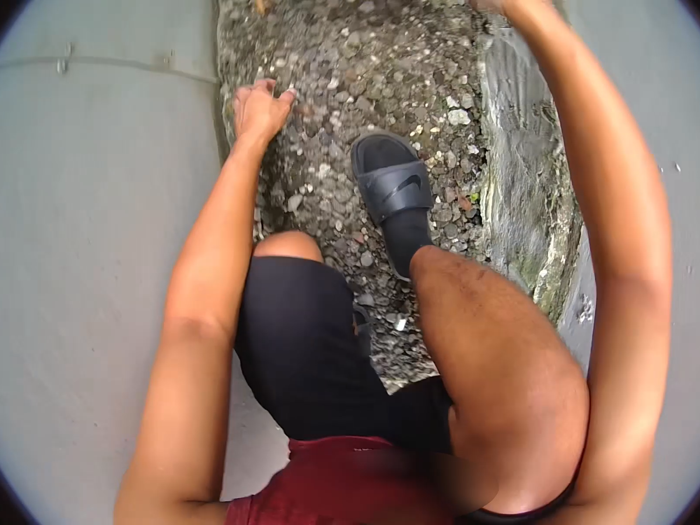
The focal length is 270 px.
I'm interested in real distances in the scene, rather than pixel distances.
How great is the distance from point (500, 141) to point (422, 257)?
25.6cm

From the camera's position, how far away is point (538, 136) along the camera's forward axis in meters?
0.271

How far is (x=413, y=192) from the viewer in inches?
16.22

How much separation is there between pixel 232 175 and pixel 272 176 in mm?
207

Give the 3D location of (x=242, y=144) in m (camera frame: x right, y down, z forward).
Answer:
(-0.128, -0.139, 0.280)

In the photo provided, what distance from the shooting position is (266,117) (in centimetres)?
29.3

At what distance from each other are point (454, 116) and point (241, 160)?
0.355 meters

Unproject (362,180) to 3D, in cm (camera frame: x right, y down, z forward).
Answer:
(2.0, -13.3, 42.3)

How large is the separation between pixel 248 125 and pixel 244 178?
0.087 m

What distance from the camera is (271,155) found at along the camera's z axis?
0.449 m

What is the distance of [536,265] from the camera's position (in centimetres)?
34.3

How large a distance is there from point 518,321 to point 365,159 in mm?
353

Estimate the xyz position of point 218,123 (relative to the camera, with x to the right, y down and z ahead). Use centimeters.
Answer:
(-22.8, -24.0, 38.1)

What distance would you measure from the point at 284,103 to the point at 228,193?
0.526 feet

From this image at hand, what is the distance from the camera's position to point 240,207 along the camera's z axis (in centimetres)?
26.2

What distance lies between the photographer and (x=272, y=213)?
1.617 feet

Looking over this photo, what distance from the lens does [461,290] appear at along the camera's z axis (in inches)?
9.73

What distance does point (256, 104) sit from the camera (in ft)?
0.971

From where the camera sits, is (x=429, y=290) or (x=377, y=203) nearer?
(x=429, y=290)
